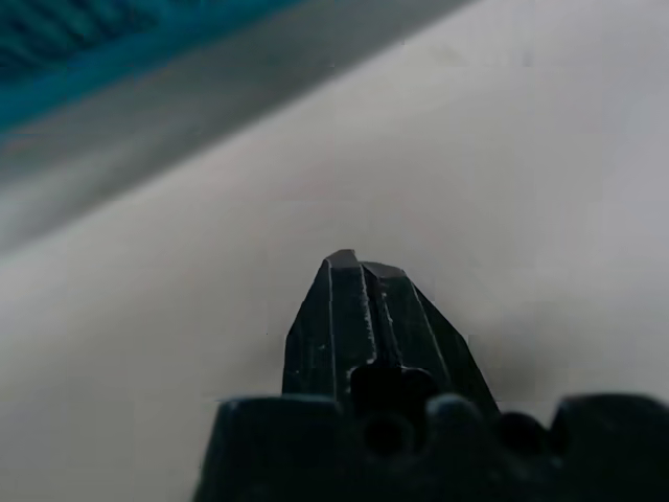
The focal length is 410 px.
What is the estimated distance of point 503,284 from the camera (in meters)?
0.105

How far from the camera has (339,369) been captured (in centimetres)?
6.0

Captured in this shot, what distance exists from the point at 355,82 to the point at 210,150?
0.192ft

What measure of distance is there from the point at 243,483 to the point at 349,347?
2.5 cm

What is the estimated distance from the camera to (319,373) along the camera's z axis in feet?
0.198

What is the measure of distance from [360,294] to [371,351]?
0.044ft

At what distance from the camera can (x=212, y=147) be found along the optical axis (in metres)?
0.136

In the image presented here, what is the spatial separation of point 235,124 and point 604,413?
0.419 ft

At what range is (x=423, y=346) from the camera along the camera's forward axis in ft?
0.216

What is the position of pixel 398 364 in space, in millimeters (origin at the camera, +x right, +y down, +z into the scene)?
(11, 17, 63)

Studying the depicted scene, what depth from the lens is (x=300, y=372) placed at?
0.062 metres

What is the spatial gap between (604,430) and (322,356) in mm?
38

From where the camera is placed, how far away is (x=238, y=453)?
0.157 ft

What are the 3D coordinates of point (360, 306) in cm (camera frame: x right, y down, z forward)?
(0.5, 1.0, 7.1)

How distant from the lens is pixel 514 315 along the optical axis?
100 millimetres

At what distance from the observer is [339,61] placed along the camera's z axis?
15.5 centimetres

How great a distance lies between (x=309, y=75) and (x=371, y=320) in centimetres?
11.3

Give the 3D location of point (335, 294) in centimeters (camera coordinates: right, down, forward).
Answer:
(0.1, 0.8, 7.4)
